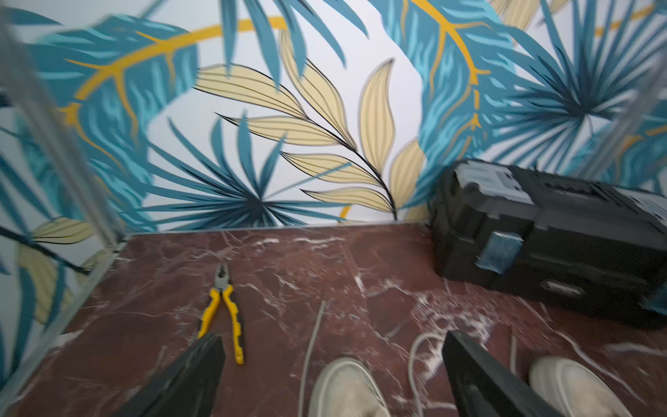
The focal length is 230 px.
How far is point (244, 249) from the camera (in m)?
0.494
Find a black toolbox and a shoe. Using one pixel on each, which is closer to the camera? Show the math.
Black toolbox: pixel (559, 240), depth ≈ 37.0 cm
Shoe: pixel (346, 391), depth ≈ 27.5 cm
Comparison: 27.5 < 37.0
Closer: shoe
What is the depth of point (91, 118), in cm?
39.9
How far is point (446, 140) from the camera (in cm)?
54.7
